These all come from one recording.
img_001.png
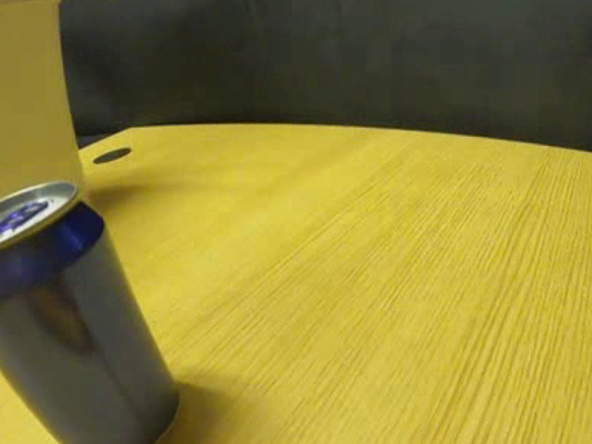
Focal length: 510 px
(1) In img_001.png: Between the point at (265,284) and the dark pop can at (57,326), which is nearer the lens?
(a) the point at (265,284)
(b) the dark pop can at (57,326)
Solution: b
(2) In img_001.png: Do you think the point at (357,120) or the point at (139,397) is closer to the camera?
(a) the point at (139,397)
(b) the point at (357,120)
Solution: a
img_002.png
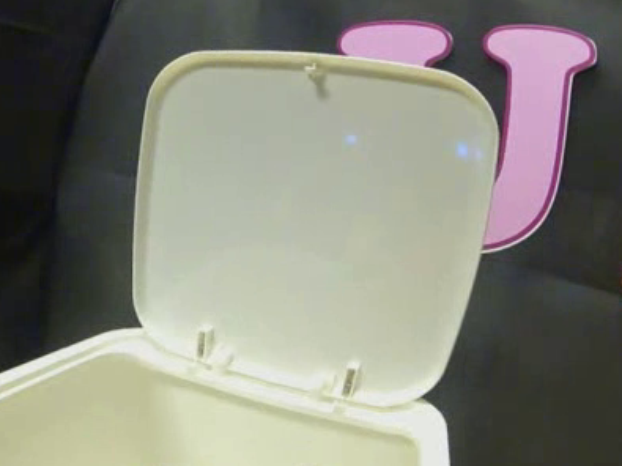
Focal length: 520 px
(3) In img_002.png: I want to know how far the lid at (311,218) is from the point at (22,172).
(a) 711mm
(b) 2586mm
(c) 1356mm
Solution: a
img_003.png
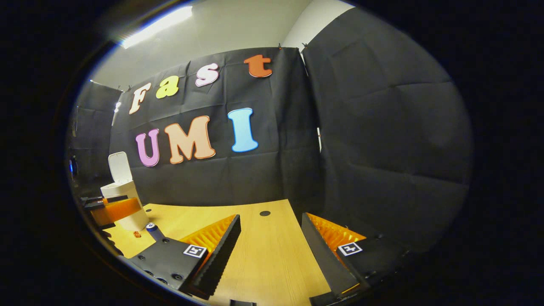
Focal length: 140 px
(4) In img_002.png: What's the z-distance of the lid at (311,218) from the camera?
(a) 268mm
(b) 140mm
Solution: a
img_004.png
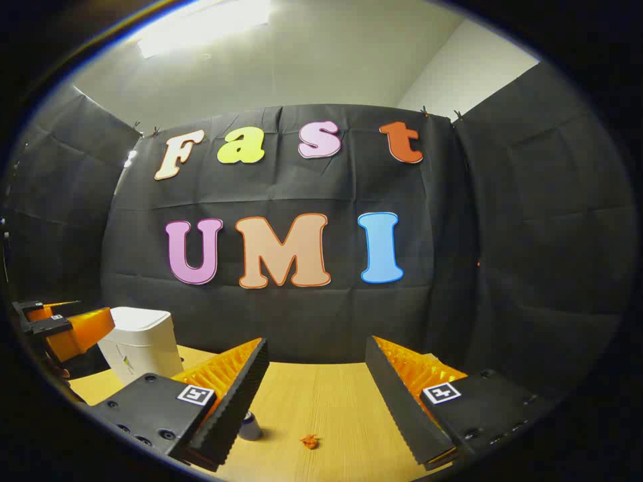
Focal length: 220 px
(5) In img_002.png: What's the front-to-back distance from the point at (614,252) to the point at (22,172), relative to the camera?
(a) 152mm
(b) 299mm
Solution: b
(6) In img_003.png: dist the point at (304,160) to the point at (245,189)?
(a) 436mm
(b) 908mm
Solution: a
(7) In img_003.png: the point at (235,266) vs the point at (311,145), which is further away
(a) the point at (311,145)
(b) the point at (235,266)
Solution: a
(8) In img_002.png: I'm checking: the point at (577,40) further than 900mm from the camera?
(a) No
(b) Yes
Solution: a
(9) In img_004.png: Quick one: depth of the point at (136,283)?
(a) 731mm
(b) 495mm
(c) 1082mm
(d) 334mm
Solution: a
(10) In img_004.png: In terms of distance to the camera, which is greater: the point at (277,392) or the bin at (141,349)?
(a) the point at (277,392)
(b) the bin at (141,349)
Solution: a
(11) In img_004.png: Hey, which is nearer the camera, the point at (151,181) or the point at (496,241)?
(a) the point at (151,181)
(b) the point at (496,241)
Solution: b
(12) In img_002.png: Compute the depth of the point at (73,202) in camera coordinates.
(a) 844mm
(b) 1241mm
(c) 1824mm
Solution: a
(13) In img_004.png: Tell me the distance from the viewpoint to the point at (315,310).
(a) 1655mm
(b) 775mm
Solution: b
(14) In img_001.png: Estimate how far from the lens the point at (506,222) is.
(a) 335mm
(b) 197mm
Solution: a
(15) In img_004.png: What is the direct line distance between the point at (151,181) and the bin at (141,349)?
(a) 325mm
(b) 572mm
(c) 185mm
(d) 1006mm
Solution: d
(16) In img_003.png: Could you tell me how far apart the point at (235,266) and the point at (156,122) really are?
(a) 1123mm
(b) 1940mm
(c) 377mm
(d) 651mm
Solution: a
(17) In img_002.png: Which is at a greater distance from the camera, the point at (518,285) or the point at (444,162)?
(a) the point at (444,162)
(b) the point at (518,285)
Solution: b
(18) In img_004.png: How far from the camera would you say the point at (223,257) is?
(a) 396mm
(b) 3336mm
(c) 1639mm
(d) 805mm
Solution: d
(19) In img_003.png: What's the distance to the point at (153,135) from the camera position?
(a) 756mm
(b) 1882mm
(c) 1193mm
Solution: a
